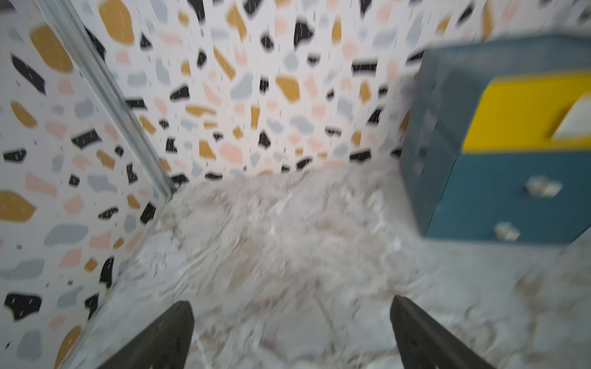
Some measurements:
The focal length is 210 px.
- Work out how much the end effector should move sideways and vertically to point at the drawer near (524,105). A rough figure will do.
- Right 23cm / up 7cm
- how far till the fingertips are even with the drawer near (524,105)
A rough figure will do.
- 16cm
